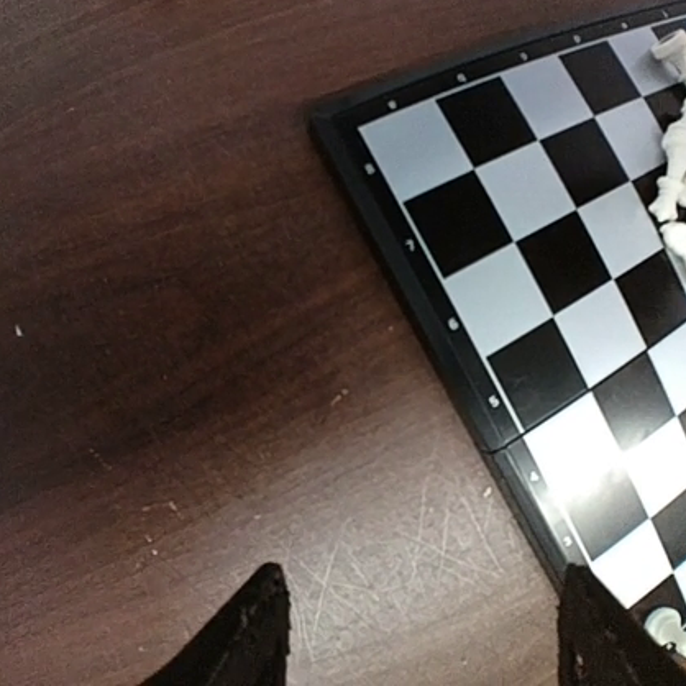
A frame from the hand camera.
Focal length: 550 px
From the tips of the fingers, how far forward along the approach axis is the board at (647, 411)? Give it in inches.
The remaining forward travel before the fingers are even with the board at (647, 411) is 4 inches.
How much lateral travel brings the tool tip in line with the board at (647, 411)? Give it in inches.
To be in line with the board at (647, 411), the fingertips should slide 4 inches to the right.
